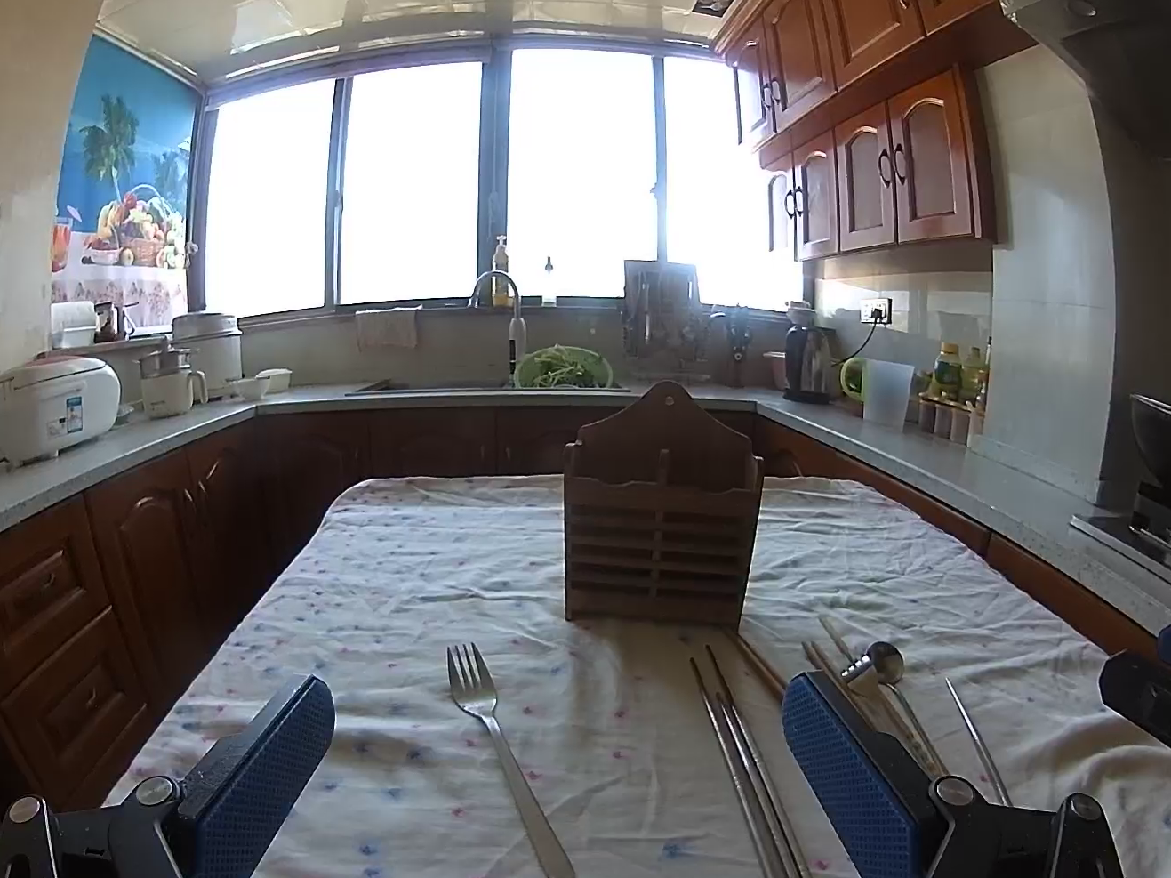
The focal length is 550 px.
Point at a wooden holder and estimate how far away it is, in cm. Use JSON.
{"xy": [661, 482], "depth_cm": 39.0}
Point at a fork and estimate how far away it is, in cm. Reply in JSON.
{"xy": [473, 690], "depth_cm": 34.4}
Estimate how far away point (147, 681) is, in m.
0.887
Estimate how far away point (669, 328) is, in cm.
172.1
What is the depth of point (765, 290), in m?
2.007
